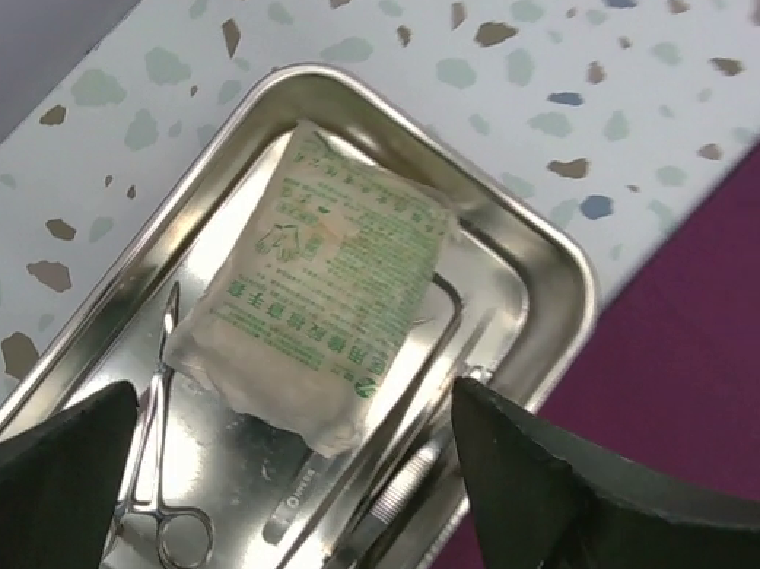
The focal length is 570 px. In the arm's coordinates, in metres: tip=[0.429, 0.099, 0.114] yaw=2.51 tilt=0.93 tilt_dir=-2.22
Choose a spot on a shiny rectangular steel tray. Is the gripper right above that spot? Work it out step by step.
Shiny rectangular steel tray: at (509, 305)
Spot straight below the gripper: (296, 375)
Error right in the picture ~ 0.096 m
Error up in the picture ~ 0.029 m
Picture right, in the arm's axes = (cos(yaw), sin(yaw)) = (cos(2.51), sin(2.51)) = (-0.807, 0.590)
Picture up, in the arm's axes = (-sin(yaw), cos(yaw)) = (-0.590, -0.807)
Move = error right * picture right + error up * picture up = 0.096 * (-0.807, 0.590) + 0.029 * (-0.590, -0.807) = (-0.095, 0.033) m
Goal = tip + move = (0.429, 0.099) + (-0.095, 0.033) = (0.334, 0.132) m
Length of the move = sqrt((-0.095)**2 + 0.033**2) = 0.101 m
Lined up (within 0.02 m)? 0.101 >= 0.02, so no
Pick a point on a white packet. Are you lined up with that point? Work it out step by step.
White packet: at (298, 326)
Spot straight below the gripper: (296, 375)
Error right in the picture ~ 0.000 m
Error up in the picture ~ 0.019 m
Picture right, in the arm's axes = (cos(yaw), sin(yaw)) = (cos(2.51), sin(2.51)) = (-0.807, 0.590)
Picture up, in the arm's axes = (-sin(yaw), cos(yaw)) = (-0.590, -0.807)
Move = error right * picture right + error up * picture up = 0.000 * (-0.807, 0.590) + 0.019 * (-0.590, -0.807) = (-0.011, -0.015) m
Goal = tip + move = (0.429, 0.099) + (-0.011, -0.015) = (0.418, 0.084) m
Length of the move = sqrt((-0.011)**2 + (-0.015)**2) = 0.019 m
Lined up (within 0.02 m)? 0.019 < 0.02, so yes
